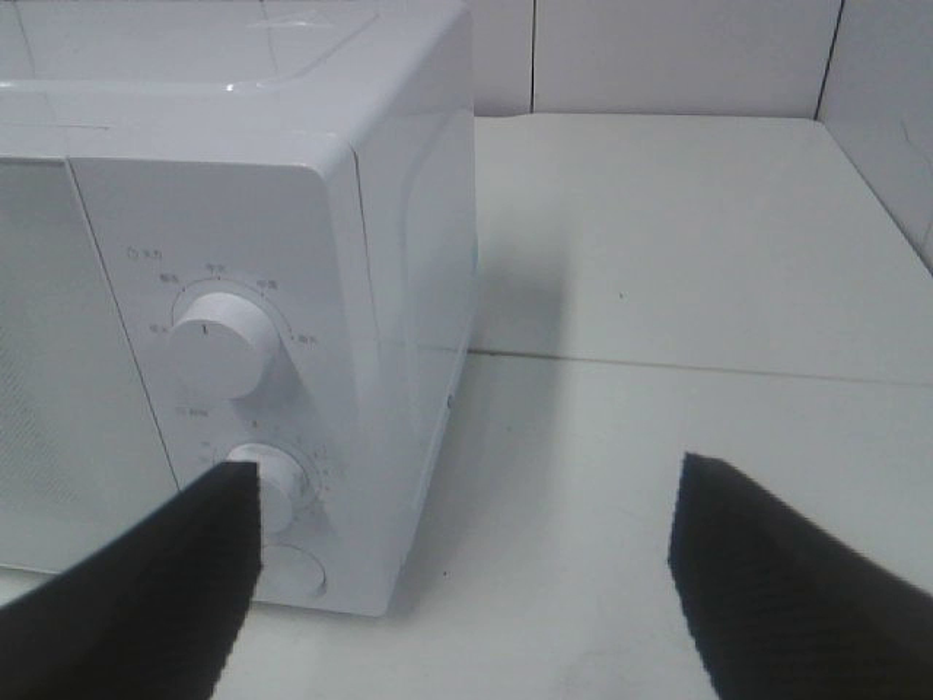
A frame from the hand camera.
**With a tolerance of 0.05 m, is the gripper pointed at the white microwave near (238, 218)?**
nope

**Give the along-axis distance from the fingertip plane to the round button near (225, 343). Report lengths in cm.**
14.7 cm.

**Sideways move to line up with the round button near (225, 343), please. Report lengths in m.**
For the round button near (225, 343): 0.085 m left.

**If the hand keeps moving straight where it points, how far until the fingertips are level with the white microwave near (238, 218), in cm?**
Estimated 15.3 cm.

